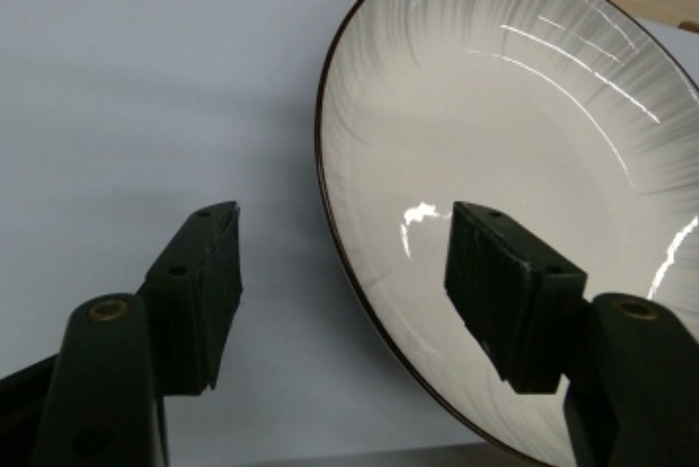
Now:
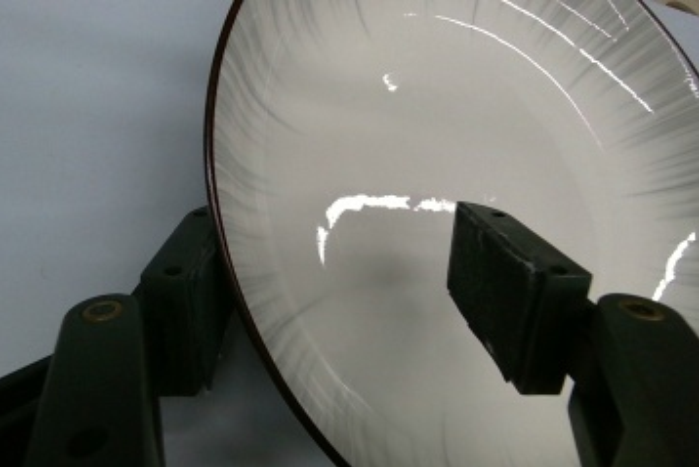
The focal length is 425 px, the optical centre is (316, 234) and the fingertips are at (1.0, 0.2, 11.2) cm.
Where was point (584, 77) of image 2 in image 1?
[599, 95]
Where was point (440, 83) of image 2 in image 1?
[477, 104]
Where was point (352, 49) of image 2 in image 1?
[407, 81]
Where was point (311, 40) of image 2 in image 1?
[377, 74]
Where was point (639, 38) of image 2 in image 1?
[646, 61]
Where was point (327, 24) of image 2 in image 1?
[387, 62]
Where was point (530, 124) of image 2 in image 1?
[553, 136]
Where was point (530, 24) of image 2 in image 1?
[550, 53]
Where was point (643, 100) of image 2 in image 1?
[652, 113]
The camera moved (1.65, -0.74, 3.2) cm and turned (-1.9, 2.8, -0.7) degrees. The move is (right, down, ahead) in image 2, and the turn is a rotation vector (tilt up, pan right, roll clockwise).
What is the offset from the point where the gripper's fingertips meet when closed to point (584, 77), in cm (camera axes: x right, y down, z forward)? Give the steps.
Same point in image 1: (599, 95)
Lens distortion: small
Corrected for the turn = (599, 95) rotated by (1.9, -2.8, 0.7) degrees = (575, 87)
Parallax in y = 87 - 77 = 10 px
Pixels from centre = 87 - 234 = -147 px
Depth = (focal length * move down - pixels from centre * move ahead) / parallax = (425 * (-0.74) - (-147) * 3.2) / 10 = (-314.5 - (-470.4)) / 10 = 155.9 / 10 = 15.6 cm
Right of the camera: about 10.0 cm
Down from the camera: about -5.8 cm
Offset = (right, down, depth) - fingertips = (10.0, -5.8, 15.6) - (1.0, 0.2, 11.2) = (9.0, -6.0, 4.4) cm
Between the fingers? no
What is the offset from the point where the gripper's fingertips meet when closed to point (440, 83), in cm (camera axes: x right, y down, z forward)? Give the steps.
Same point in image 1: (477, 104)
Lens distortion: small
Corrected for the turn = (477, 104) rotated by (1.9, -2.8, 0.7) degrees = (457, 93)
Parallax in x = 457 - 440 = 17 px
Pixels from centre = 457 - 316 = 141 px
Depth = (focal length * move right - pixels from centre * move ahead) / parallax = (425 * 1.65 - 141 * 3.2) / 17 = (701.25 - 451.2) / 17 = 250.05 / 17 = 14.7 cm
Right of the camera = (x - centre x) * depth / focal length = (440 - 316) * 14.7 / 425 = 4.3 cm
Down from the camera = (y - centre y) * depth / focal length = (83 - 234) * 14.7 / 425 = -5.2 cm
Offset = (right, down, depth) - fingertips = (4.3, -5.2, 14.7) - (1.0, 0.2, 11.2) = (3.3, -5.4, 3.5) cm
Between the fingers? no
